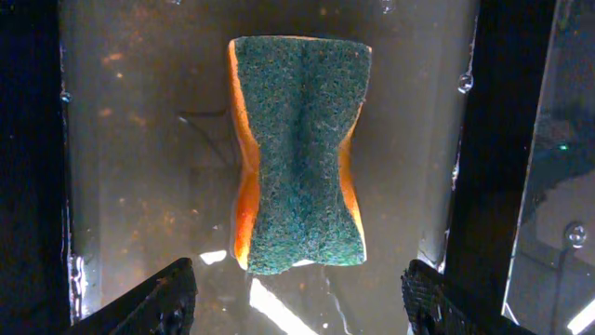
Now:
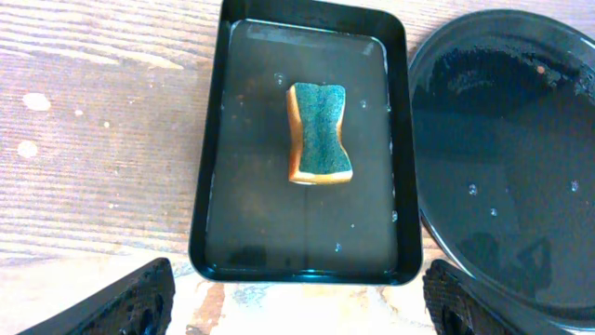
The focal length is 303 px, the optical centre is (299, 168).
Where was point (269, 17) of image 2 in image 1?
out of view
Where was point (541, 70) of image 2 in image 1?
out of view
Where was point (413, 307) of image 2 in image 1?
out of view
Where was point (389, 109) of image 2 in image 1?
[468, 85]
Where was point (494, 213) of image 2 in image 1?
out of view
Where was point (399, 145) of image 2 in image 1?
[474, 180]
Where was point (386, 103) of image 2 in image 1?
[463, 71]
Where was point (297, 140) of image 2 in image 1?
[251, 184]
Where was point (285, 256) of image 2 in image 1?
out of view
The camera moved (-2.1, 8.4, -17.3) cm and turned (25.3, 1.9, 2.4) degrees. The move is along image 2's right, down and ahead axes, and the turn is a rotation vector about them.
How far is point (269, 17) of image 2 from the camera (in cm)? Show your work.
Same point in image 1: out of view, so can't triangulate
Estimated depth ≈ 32.3 cm
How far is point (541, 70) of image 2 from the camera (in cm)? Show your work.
Same point in image 1: out of view, so can't triangulate
Estimated depth ≈ 37.6 cm
